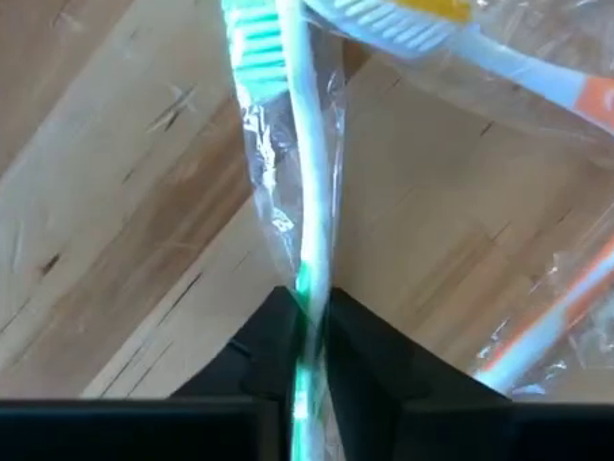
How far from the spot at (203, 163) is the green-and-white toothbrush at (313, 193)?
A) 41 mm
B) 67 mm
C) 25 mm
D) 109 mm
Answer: C) 25 mm
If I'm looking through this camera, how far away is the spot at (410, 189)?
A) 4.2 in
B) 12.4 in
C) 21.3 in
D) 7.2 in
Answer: A) 4.2 in
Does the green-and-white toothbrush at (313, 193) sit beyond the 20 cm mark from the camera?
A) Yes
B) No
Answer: B) No
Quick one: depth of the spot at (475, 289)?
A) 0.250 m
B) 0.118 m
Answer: B) 0.118 m
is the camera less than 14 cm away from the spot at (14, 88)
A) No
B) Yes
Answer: B) Yes
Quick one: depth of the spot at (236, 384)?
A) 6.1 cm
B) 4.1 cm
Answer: A) 6.1 cm
